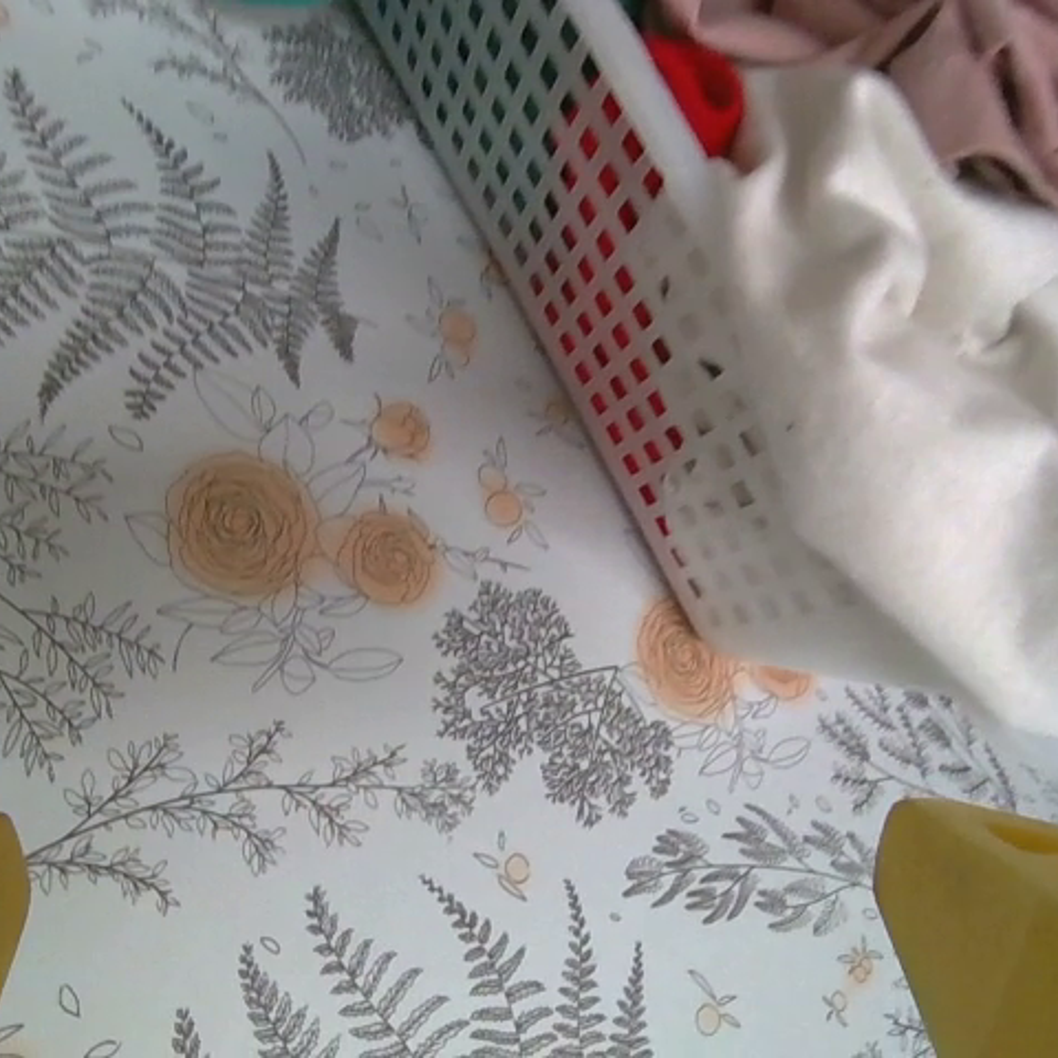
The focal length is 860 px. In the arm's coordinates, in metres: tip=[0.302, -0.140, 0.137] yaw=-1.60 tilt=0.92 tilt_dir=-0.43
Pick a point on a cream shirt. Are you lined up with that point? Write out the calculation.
Cream shirt: pixel (911, 397)
Where the gripper would land, going straight down: (203, 857)
Error right in the picture ≈ 0.086 m
Error up in the picture ≈ 0.072 m
Picture right, in the arm's axes = (cos(yaw), sin(yaw)) = (cos(-1.60), sin(-1.60)) = (-0.029, -1.000)
Picture up, in the arm's axes = (-sin(yaw), cos(yaw)) = (1.000, -0.029)
Move = error right × picture right + error up × picture up = 0.086 × (-0.029, -1.000) + 0.072 × (1.000, -0.029) = (0.070, -0.088) m
New position = tip + move = (0.302, -0.140) + (0.070, -0.088) = (0.372, -0.228) m
Length of the move = √(0.070² + (-0.088)²) = 0.112 m
Lined up (within 0.02 m)? 0.112 ≥ 0.02, so no
